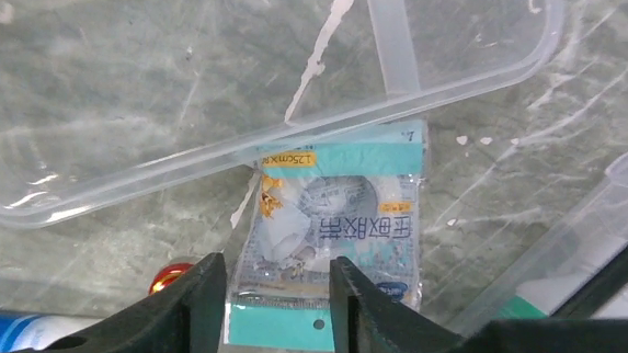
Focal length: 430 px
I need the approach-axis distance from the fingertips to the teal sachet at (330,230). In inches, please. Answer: 0.6 in
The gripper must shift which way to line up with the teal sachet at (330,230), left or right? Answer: right
